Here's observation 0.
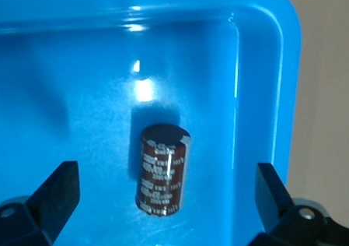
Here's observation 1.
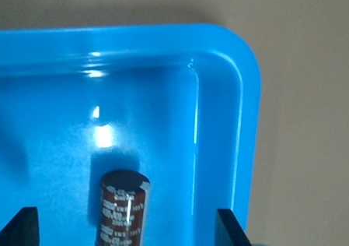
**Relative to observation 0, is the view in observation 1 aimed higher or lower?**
Higher.

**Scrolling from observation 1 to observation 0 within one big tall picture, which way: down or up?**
Down.

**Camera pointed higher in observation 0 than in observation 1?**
No.

